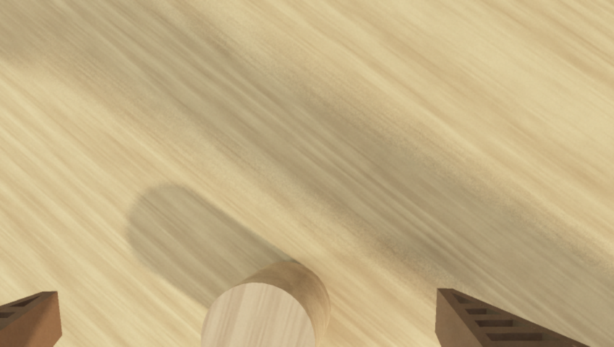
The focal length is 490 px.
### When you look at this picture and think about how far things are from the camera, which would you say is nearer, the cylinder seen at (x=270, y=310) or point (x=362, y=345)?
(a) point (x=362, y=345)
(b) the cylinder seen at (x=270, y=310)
b

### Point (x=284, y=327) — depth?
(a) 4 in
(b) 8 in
b

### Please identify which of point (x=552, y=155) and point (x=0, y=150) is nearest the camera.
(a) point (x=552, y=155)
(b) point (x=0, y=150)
a

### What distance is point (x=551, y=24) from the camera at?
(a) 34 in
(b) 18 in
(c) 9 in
c

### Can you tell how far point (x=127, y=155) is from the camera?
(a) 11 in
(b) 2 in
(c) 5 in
a

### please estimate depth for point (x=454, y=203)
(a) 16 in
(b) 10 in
b

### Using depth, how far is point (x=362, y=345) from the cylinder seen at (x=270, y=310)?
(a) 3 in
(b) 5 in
a

